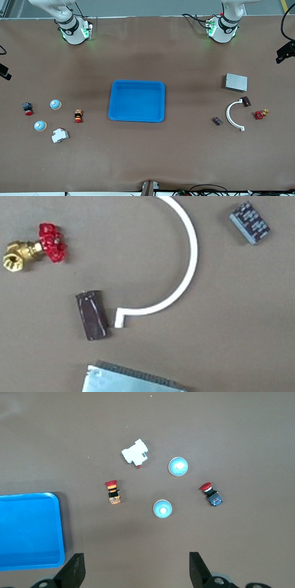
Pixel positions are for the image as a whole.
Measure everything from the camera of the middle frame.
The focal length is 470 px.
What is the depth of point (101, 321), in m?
0.602
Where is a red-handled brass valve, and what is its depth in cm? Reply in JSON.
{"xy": [36, 249], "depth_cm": 58.5}
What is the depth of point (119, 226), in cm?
60.3
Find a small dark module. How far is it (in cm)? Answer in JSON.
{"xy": [250, 223], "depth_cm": 56.8}
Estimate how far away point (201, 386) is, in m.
0.633
